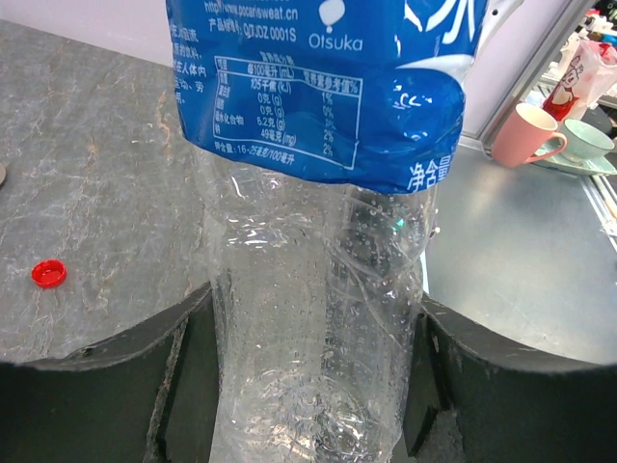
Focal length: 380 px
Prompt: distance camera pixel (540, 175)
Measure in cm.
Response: 77.0 centimeters.

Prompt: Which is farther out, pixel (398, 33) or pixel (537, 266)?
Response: Pixel (537, 266).

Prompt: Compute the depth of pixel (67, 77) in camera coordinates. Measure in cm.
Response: 62.0 centimeters.

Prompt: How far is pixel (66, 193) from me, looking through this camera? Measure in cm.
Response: 47.3 centimeters.

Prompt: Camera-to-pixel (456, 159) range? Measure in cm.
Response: 73.4 centimeters.

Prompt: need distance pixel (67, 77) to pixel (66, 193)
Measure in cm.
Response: 27.1 centimeters.

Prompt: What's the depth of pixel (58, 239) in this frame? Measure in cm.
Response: 42.9 centimeters.

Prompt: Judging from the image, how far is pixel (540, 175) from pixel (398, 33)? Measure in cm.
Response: 84.5 centimeters.

